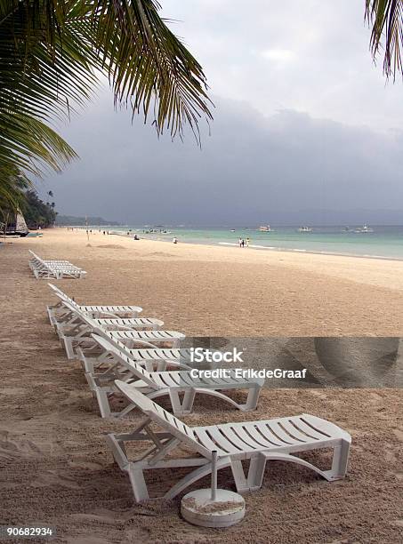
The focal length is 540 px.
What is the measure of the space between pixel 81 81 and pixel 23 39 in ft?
1.26

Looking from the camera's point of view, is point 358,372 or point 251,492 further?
point 358,372

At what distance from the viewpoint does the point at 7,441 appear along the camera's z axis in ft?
10.9

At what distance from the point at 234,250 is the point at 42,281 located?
955 inches

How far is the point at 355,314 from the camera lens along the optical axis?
8656 millimetres

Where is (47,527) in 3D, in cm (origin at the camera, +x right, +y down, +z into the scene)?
(-66, 109, 233)

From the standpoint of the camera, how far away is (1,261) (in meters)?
18.5

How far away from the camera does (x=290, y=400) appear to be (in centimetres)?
427

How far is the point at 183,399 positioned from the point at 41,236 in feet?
173

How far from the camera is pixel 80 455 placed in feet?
10.3

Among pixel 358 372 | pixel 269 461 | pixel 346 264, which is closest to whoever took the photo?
pixel 269 461

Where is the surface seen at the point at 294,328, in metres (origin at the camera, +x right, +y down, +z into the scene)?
(1.23, 0.75, 7.22)

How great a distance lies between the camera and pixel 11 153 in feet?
9.96

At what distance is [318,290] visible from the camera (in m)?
11.7

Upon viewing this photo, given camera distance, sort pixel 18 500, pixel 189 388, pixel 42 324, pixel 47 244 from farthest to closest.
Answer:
pixel 47 244 > pixel 42 324 > pixel 189 388 > pixel 18 500

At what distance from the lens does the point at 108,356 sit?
4.63m

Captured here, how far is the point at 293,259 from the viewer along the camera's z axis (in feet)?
86.8

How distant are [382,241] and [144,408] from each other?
224 ft

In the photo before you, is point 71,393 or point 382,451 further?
point 71,393

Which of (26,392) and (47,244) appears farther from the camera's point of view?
(47,244)

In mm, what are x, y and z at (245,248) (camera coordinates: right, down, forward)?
(3319, -1795, 41469)

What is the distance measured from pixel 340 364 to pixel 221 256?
2045 centimetres

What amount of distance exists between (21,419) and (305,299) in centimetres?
733
